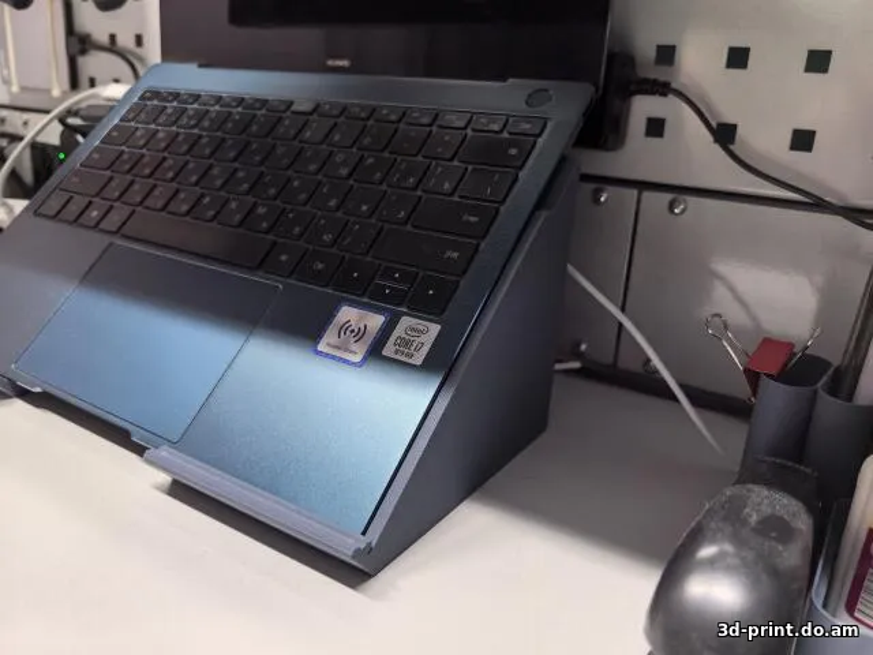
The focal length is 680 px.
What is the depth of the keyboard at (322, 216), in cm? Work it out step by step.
Edge pixels: (63, 180), (499, 216)
Actual size: about 21.1 cm
Size in the image = sqrt((499 - 63)^2 + (216 - 180)^2) = 437 px
Distance = focal length * actual size / size in the image = 680 * 21.1 / 437 = 32.8 cm
